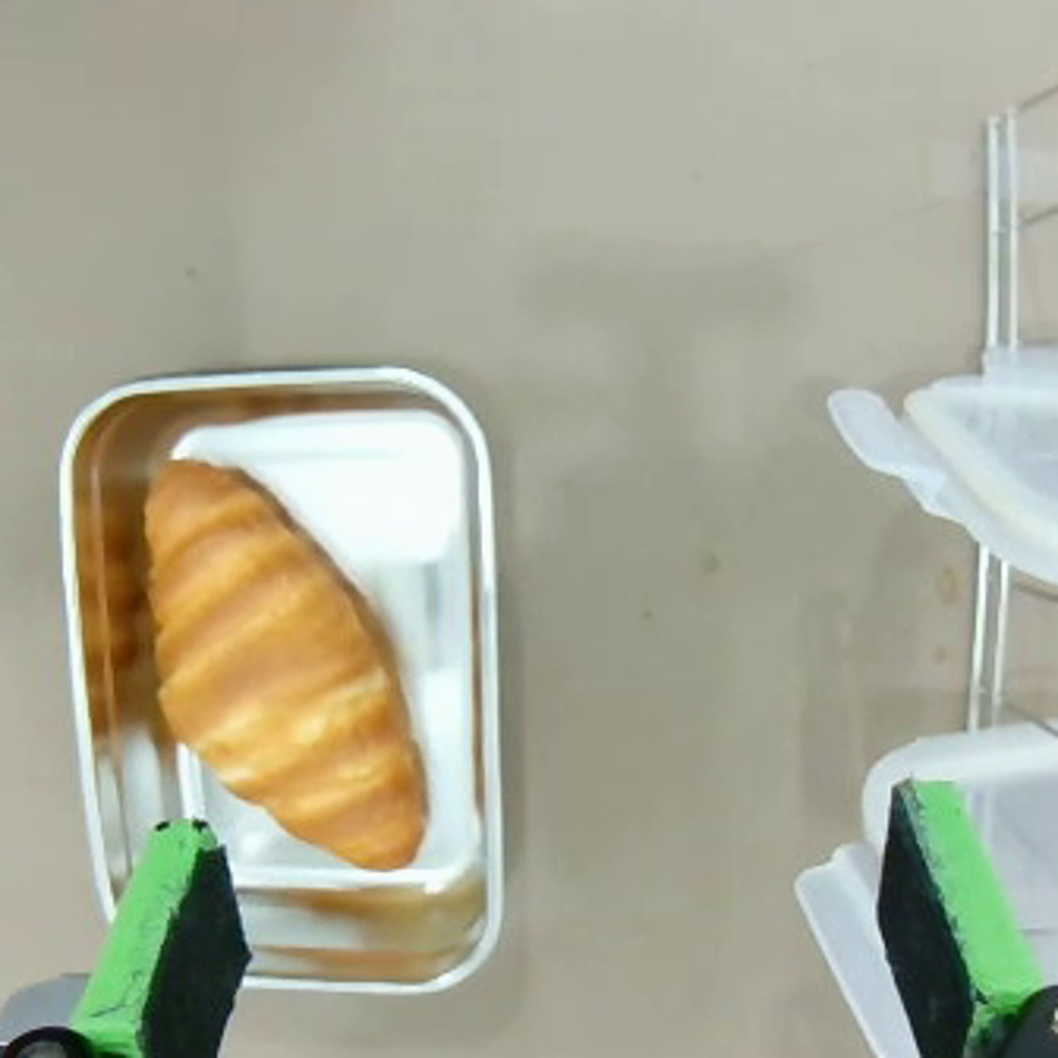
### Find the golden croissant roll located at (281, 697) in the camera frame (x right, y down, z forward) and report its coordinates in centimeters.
(-7.5, 3.8, 32.9)

